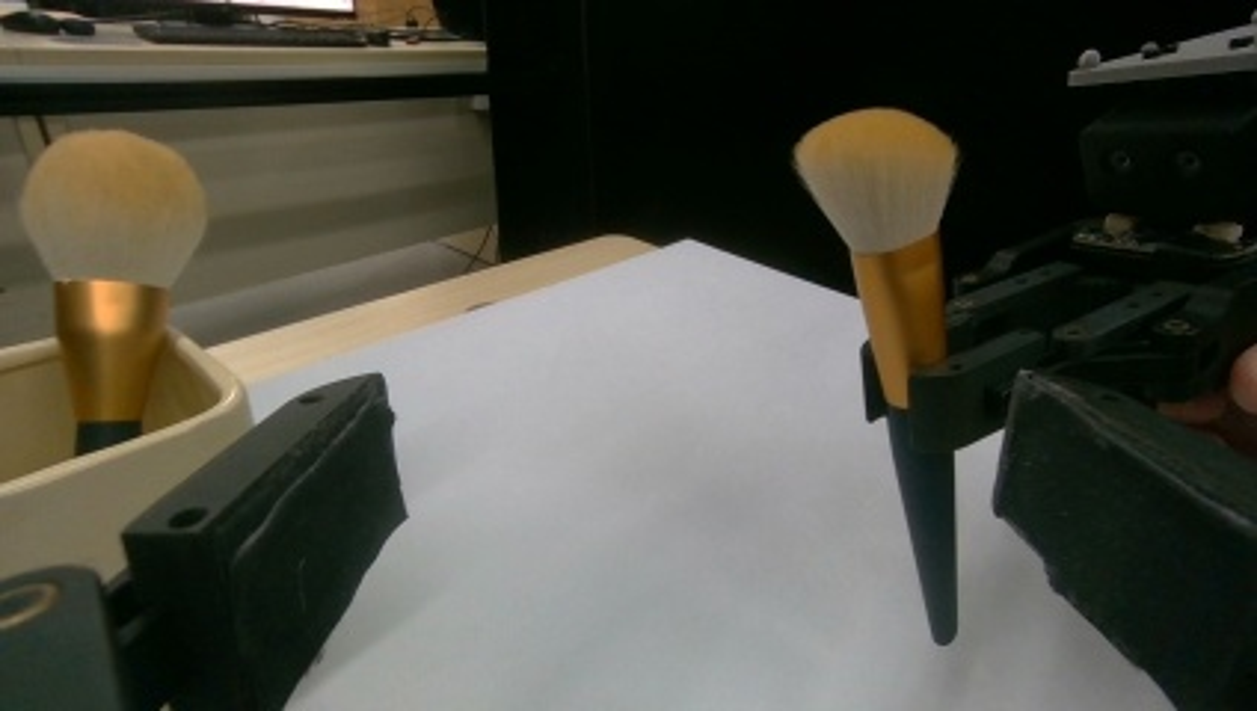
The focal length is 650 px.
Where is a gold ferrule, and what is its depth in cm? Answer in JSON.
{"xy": [111, 312], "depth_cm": 20.6}
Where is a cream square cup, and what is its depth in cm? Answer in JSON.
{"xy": [72, 496], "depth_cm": 16.3}
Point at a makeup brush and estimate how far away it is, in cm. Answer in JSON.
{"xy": [111, 208], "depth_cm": 20.0}
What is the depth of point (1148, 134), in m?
0.189
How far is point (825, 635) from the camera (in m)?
0.269
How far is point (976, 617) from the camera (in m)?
0.283
